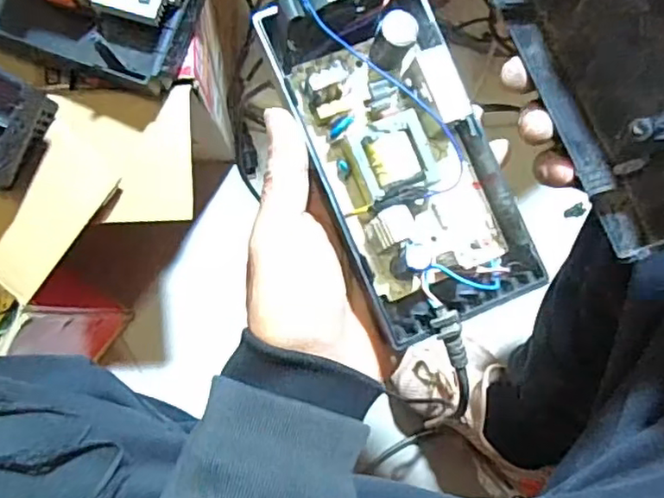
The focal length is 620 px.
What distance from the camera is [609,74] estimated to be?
29.2cm

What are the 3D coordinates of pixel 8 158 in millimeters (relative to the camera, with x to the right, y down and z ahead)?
(-249, -70, 462)

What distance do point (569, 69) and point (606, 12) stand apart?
0.096 feet

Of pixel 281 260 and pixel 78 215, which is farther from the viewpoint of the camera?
pixel 78 215

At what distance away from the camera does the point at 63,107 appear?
0.510 metres

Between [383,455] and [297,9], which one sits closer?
[297,9]

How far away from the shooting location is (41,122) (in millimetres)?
501

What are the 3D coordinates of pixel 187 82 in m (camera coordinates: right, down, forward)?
(-0.126, -0.145, 0.530)

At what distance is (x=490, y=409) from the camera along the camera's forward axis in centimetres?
62.5

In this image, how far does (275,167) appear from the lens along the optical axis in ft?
0.936

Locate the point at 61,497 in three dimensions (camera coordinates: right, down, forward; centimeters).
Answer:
(-12.4, 11.4, 27.6)

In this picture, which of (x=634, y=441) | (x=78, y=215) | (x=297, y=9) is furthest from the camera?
(x=78, y=215)

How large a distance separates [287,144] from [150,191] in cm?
28.1

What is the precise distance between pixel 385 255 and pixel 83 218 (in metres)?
0.325

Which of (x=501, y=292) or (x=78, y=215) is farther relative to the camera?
(x=78, y=215)

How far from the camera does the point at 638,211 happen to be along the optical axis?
0.293 m

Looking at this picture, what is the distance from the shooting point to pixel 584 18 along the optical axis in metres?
0.295

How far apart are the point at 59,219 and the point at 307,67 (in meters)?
0.309

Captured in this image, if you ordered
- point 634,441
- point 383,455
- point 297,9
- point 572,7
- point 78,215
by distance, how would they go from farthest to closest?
point 383,455, point 78,215, point 634,441, point 572,7, point 297,9

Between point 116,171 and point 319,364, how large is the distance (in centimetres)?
32.4

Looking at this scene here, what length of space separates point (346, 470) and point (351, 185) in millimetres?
134

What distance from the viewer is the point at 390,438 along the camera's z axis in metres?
0.769

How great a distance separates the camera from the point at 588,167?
0.288 metres
